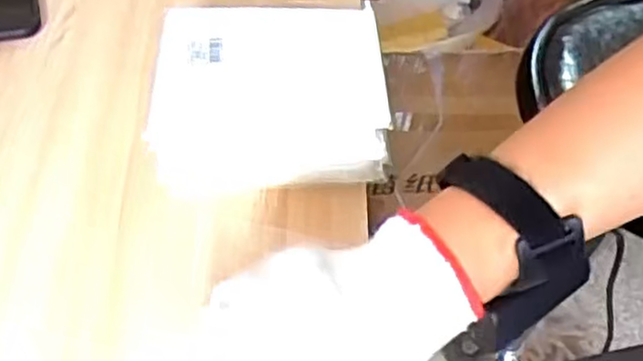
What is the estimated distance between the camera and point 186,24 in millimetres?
467

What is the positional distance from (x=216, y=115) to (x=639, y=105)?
0.246m

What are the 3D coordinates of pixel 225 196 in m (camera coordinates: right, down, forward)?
(-0.063, 0.011, 0.473)

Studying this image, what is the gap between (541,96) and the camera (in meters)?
0.735

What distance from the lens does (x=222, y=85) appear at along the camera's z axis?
0.452 metres

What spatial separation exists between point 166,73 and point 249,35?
0.194ft

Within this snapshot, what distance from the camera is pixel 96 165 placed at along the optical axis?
50.7 cm

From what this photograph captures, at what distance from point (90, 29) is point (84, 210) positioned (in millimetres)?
161

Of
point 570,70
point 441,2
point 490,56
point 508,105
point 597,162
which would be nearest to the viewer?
point 597,162

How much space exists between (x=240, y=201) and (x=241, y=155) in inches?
1.38

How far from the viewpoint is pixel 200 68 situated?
45.3cm

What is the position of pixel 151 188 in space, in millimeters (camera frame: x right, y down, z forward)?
(-110, 5, 469)

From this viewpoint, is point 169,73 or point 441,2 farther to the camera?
point 441,2

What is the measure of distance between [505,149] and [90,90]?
32.6 cm

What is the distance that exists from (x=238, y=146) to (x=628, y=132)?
0.763ft

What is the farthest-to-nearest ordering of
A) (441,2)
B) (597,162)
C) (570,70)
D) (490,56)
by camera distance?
1. (441,2)
2. (490,56)
3. (570,70)
4. (597,162)

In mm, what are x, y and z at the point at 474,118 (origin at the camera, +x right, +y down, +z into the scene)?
(257, -104, 1205)

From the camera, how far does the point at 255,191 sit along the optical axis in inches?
18.82

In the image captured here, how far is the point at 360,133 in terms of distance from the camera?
17.61 inches

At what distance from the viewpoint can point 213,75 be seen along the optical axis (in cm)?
45.3

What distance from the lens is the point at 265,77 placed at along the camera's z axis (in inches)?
17.93

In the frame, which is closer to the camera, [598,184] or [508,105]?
[598,184]

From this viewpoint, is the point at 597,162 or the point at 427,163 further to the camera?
the point at 427,163
